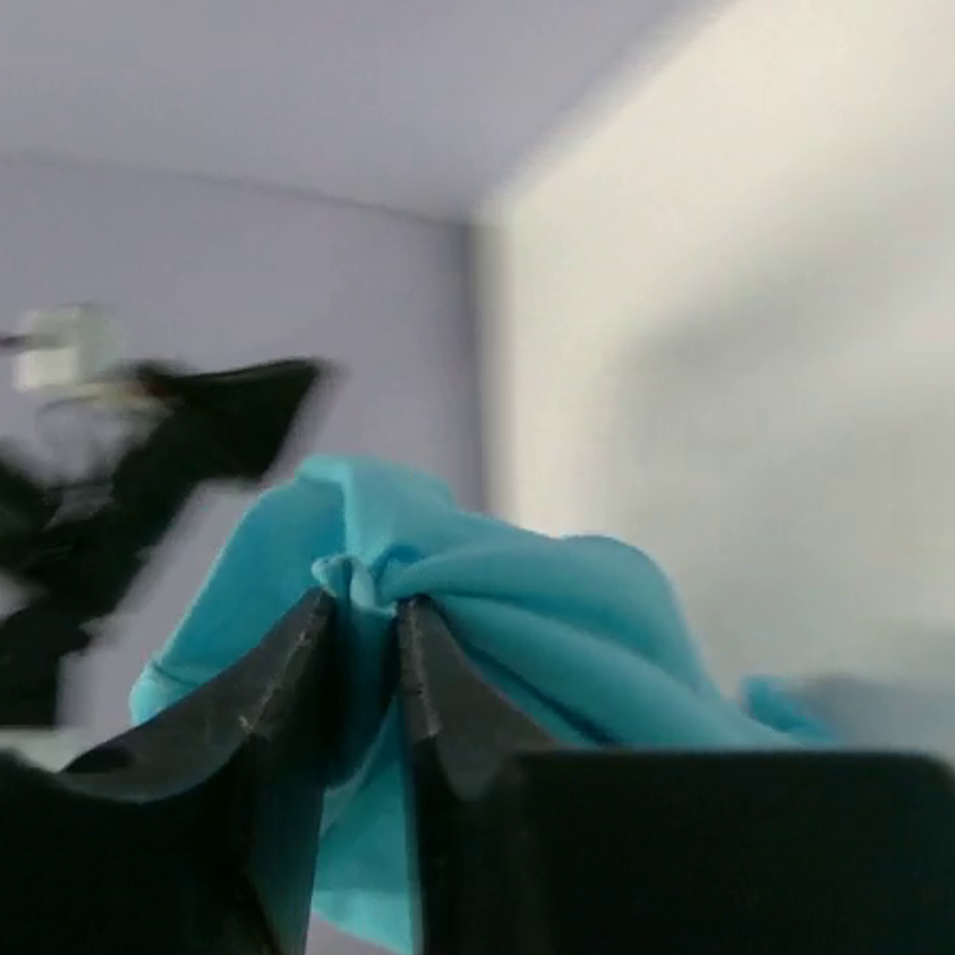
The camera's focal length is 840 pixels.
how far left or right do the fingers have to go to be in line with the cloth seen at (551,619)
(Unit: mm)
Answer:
Right 32 millimeters.
